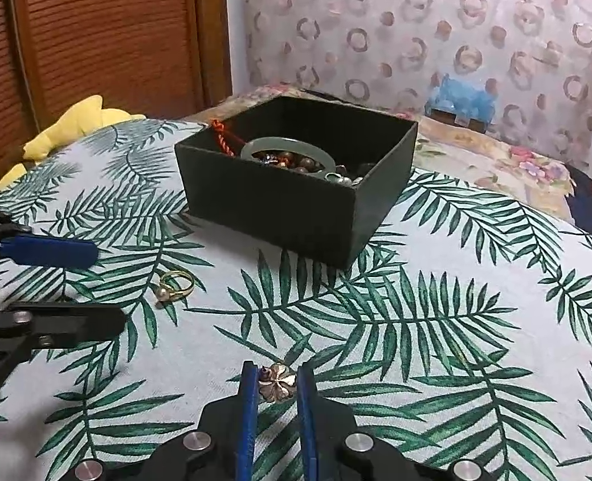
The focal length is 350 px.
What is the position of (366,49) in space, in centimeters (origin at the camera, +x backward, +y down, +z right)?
(-182.4, -113.6, 42.1)

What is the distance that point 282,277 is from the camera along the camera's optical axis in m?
0.20

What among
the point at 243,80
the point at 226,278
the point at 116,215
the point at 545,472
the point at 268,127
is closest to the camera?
the point at 545,472

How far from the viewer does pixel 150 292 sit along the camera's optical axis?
192mm

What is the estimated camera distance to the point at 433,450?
0.12 m

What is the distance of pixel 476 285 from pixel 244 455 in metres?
0.17

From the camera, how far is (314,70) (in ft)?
6.71

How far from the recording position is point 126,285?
19.7 cm

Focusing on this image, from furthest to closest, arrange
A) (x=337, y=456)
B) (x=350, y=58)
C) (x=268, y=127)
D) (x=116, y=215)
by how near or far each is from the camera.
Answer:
1. (x=350, y=58)
2. (x=268, y=127)
3. (x=116, y=215)
4. (x=337, y=456)

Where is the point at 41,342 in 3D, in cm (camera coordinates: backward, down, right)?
(-10.3, 3.5, -9.6)

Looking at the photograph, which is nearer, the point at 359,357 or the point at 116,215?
the point at 359,357

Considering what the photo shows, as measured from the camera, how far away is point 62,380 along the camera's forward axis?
0.14 meters

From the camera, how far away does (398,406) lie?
0.14 metres

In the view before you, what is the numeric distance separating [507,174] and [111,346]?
1186 millimetres

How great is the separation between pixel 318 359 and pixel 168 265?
4.42 inches

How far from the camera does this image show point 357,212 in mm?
181

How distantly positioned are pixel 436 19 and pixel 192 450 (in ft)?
6.95

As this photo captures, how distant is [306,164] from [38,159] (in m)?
0.63

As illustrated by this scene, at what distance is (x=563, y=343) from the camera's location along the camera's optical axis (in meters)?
0.16

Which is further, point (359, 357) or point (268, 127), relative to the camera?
point (268, 127)

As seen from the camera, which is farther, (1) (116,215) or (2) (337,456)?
(1) (116,215)

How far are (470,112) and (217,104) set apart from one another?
130.4 centimetres

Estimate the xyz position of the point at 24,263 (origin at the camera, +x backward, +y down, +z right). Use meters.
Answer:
(-0.155, 0.008, -0.153)
